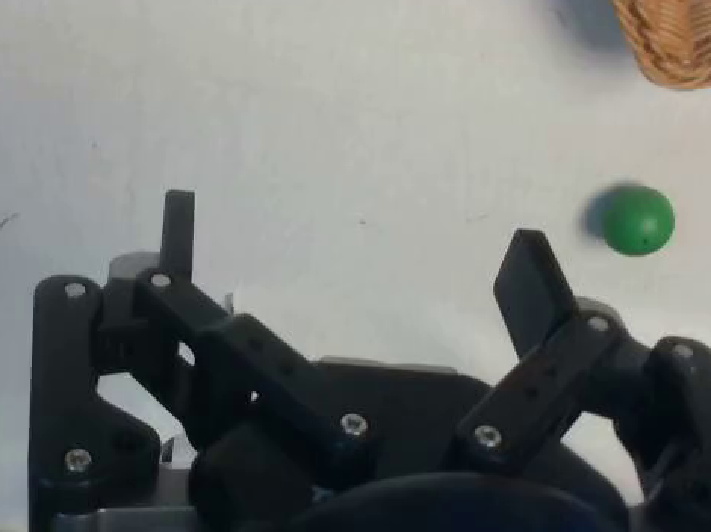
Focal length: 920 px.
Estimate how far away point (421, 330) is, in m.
0.66
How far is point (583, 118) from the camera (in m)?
0.55
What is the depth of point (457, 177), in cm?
57.6
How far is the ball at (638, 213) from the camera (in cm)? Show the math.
True size ≈ 4.2 cm
Opposite edges: (638, 186), (638, 256)
Size in pixels = 256 − 186 = 70 px
Depth = focal length × true size / size in pixels = 920 × 4.2 / 70 = 55.2 cm
